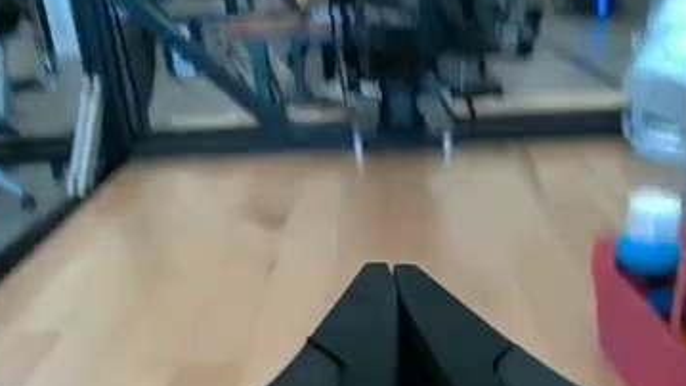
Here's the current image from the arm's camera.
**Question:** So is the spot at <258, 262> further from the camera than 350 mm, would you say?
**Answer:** Yes.

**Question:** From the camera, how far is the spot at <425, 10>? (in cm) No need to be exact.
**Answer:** 59 cm.

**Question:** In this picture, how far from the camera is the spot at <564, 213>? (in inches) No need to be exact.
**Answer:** 22 in.

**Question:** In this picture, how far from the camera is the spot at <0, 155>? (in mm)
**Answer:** 803 mm.

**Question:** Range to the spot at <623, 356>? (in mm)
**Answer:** 356 mm.

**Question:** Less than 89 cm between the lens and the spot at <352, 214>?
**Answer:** Yes.

